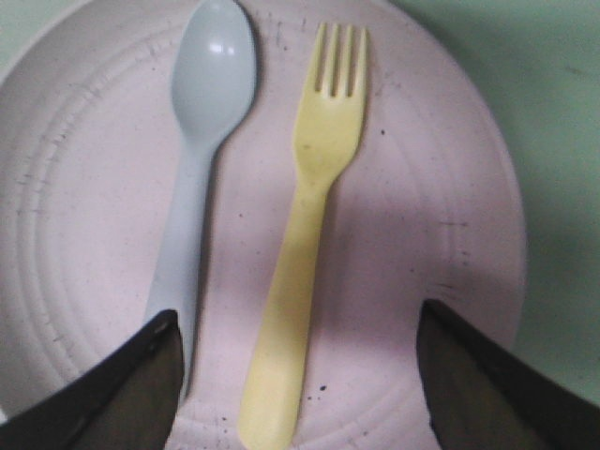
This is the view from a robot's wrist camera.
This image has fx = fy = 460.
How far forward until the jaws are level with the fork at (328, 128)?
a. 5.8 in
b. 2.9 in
b
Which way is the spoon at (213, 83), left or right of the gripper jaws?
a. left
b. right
a
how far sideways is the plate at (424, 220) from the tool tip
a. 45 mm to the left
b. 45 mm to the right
b
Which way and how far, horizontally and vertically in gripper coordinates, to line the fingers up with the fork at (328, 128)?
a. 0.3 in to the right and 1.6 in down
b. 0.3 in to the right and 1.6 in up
b
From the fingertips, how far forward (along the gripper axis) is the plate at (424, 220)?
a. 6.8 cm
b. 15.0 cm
a
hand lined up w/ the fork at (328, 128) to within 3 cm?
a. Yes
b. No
b
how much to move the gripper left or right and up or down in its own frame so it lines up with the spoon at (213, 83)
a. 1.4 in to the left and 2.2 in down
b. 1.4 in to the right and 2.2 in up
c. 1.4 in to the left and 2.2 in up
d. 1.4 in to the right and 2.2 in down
c
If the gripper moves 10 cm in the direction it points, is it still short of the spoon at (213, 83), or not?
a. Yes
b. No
b
